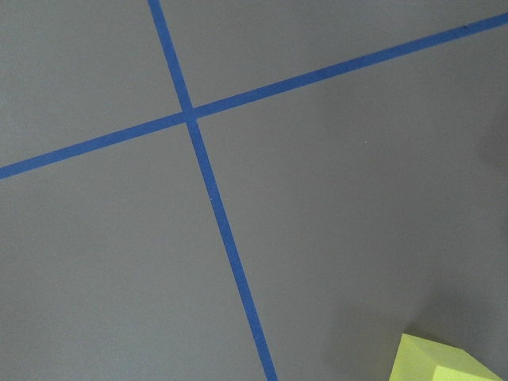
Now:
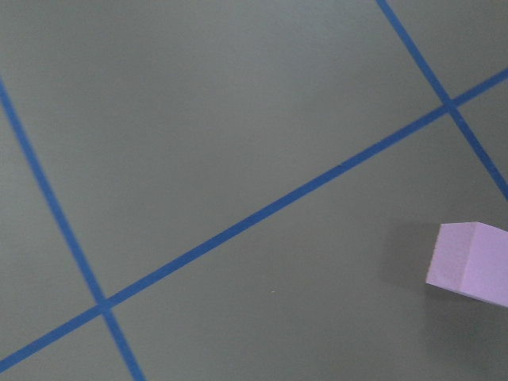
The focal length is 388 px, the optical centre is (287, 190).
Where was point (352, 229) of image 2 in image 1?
[486, 111]
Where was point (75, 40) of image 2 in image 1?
out of view
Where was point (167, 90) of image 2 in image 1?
out of view
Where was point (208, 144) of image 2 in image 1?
out of view
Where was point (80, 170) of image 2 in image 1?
out of view
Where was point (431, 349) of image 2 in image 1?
out of view
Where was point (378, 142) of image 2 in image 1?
out of view
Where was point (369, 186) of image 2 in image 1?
out of view
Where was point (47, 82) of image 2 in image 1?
out of view
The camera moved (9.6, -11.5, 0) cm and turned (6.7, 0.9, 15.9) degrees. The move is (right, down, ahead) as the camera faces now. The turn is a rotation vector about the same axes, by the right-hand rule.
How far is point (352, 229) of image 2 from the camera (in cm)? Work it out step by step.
Same point in image 1: (486, 111)
Lens distortion: small
With the camera's turn undone = (486, 111) rotated by (-6.7, -0.9, -15.9) degrees = (452, 109)
Disparity in y = 109 - 229 = -120 px
Pixels from centre = 109 - 190 = -81 px
Depth = (focal length × move down - pixels from centre × move ahead) / disparity = (388 × (-11.5) - (-81) × 0) / (-120) = (-4462 - 0) / (-120) = -4462 / (-120) = 37.2 cm
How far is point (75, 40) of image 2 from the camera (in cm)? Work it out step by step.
Same point in image 1: out of view, so can't triangulate
Estimated depth ≈ 38.4 cm
